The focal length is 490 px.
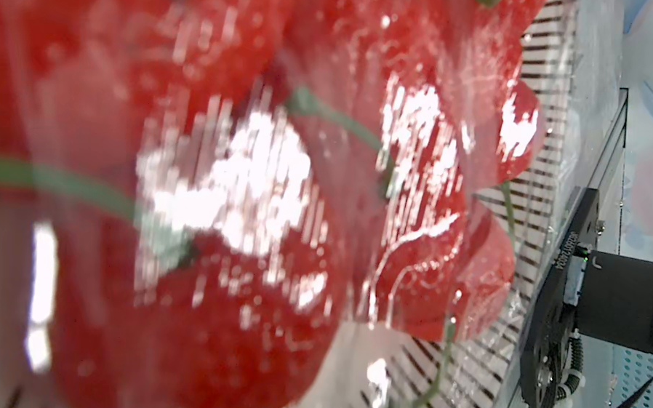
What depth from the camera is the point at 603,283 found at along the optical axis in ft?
1.139

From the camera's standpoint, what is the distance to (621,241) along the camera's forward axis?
2.157 ft

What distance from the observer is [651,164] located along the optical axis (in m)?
0.587

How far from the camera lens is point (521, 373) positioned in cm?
31.7

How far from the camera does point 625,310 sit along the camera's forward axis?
13.25 inches

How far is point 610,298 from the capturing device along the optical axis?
1.124 ft
